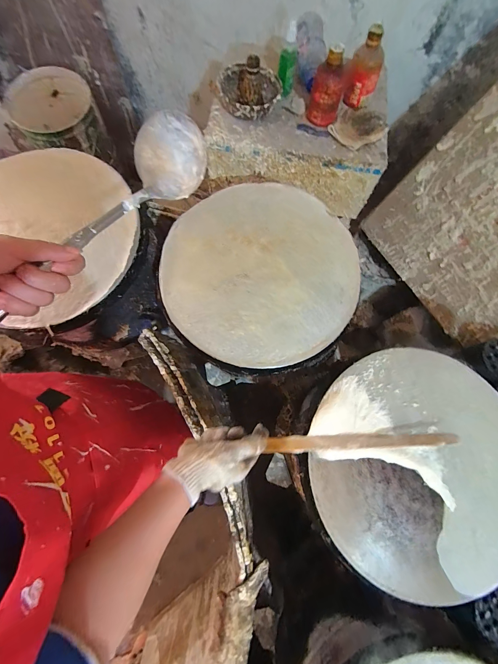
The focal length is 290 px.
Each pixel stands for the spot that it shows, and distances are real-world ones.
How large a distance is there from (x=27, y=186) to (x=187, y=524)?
135.1 centimetres

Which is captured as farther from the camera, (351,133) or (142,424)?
(351,133)

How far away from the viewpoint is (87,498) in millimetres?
370

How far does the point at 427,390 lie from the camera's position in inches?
19.64

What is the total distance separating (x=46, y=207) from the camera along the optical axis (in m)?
0.621

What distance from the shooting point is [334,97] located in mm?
618

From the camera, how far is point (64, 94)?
1.142 metres

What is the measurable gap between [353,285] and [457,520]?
0.427 metres

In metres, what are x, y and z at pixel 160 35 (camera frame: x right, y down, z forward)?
(-0.324, -1.085, 1.043)

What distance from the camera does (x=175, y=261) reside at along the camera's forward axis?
1.830 ft

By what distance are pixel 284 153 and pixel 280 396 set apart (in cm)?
94.3

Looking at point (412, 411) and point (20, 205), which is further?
point (20, 205)

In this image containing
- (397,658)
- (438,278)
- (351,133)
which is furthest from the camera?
(438,278)

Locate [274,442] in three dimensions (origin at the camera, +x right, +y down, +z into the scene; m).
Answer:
(0.042, 0.179, 0.459)

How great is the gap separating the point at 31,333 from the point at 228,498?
47.6 centimetres

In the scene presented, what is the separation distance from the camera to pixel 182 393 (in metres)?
0.597

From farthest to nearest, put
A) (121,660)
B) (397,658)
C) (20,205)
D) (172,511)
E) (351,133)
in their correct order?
(121,660)
(351,133)
(20,205)
(397,658)
(172,511)

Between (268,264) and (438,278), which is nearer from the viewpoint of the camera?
(268,264)

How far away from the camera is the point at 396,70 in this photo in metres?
1.029

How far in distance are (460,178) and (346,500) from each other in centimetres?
96.7

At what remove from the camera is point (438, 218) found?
3.038ft

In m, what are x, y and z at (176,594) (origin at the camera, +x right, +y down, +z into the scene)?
(-0.292, 1.062, 1.154)

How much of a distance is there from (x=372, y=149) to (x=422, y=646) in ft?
3.046
